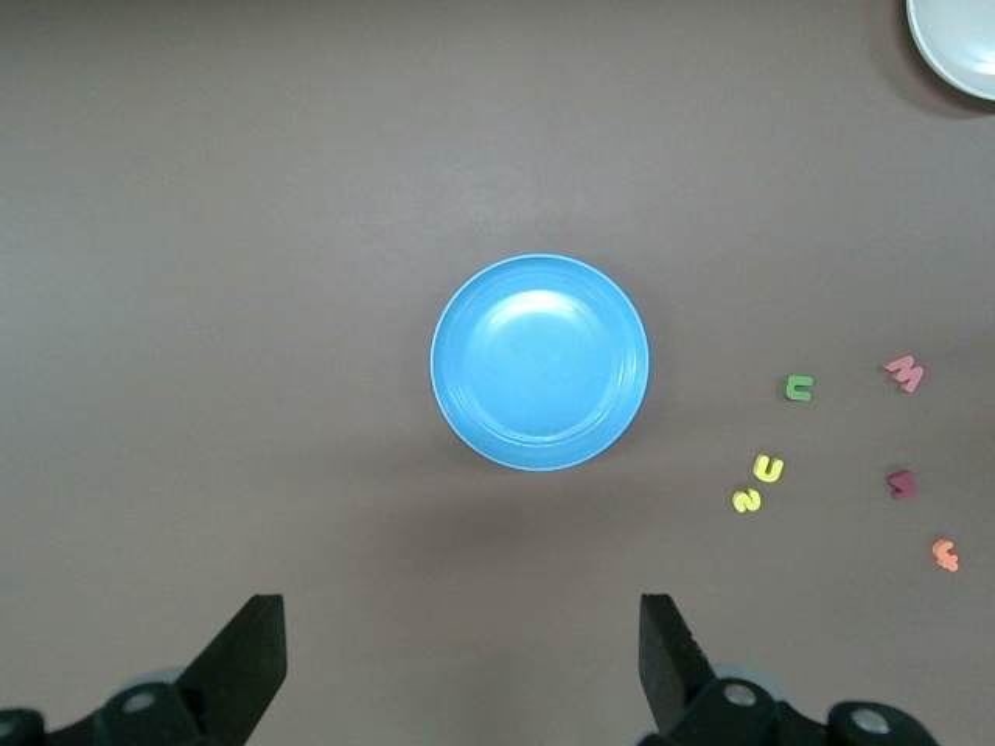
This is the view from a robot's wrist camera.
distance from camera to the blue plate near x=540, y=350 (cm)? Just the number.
56.2

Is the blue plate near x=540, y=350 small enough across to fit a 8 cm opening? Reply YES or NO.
NO

